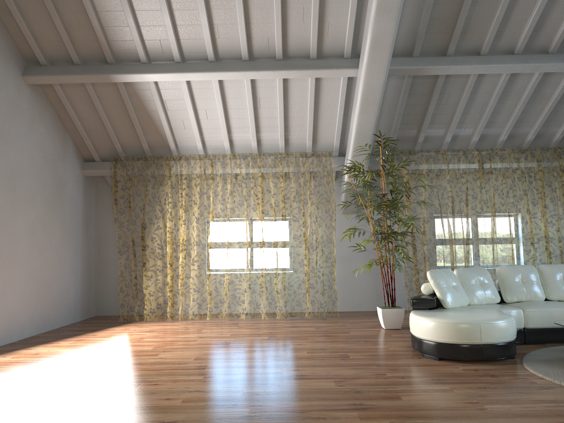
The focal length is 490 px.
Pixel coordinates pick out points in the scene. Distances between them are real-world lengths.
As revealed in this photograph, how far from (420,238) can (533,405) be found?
10076mm

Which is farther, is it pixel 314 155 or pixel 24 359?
pixel 314 155

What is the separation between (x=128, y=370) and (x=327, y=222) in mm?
10324

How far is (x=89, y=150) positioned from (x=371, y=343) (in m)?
5.23

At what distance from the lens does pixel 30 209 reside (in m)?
6.24

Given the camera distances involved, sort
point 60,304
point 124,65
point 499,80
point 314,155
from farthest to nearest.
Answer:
point 314,155 > point 60,304 > point 499,80 > point 124,65

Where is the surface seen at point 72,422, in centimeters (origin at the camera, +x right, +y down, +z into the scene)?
(-124, 125, 290)

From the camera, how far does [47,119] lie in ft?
22.1

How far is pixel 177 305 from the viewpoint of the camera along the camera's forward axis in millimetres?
15884

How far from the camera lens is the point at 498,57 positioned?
240 inches

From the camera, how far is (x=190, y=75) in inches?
240

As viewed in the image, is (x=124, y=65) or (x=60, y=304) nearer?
(x=124, y=65)

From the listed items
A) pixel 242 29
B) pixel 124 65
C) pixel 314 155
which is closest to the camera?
pixel 242 29

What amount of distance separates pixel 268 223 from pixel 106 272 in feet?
23.4

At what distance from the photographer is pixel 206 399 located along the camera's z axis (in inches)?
131

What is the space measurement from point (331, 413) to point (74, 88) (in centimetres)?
561

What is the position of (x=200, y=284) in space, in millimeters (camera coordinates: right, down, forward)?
(-2581, 2303, 15414)

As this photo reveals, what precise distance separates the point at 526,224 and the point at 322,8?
354 inches

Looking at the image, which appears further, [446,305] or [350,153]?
[350,153]

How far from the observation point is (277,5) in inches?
216

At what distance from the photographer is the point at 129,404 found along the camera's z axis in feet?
10.6

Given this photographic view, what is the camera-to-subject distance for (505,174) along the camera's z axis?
496 inches

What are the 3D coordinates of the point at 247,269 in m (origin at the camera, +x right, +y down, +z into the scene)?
(-1.05, 1.76, 14.90)
